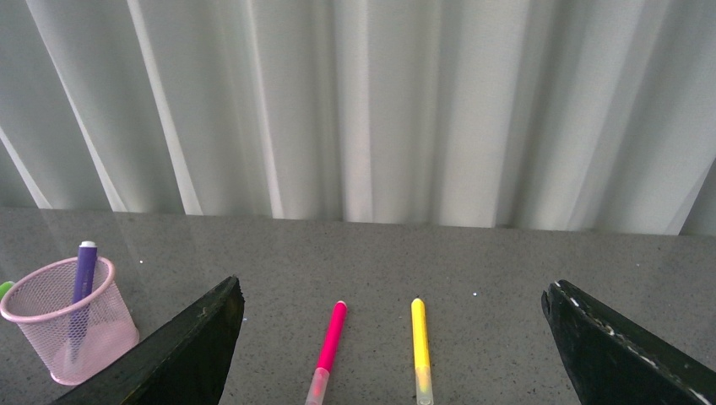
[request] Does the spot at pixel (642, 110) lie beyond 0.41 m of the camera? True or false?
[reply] True
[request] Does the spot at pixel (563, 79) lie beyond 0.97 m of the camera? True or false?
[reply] False
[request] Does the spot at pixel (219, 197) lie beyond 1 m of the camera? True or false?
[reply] False
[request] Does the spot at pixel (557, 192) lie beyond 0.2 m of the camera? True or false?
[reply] True
